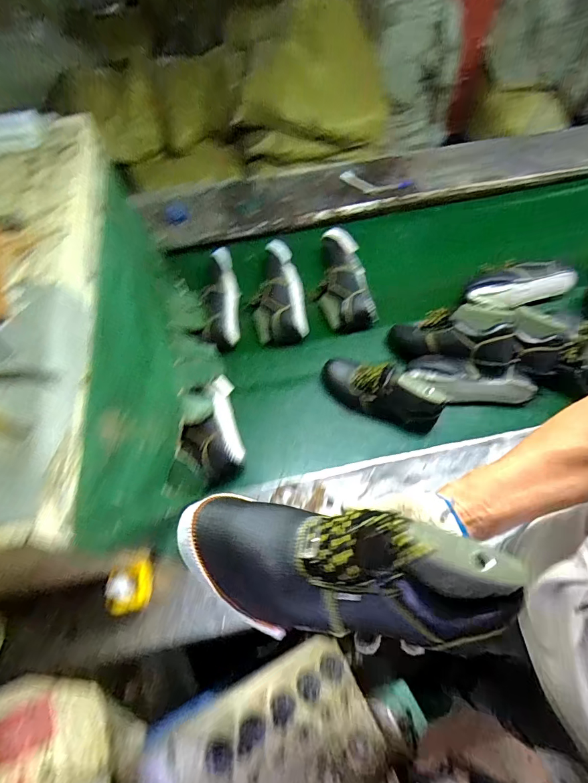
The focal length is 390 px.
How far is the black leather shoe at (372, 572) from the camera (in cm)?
34.7
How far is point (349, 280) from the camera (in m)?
0.962
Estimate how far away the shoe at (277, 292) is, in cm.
101.8
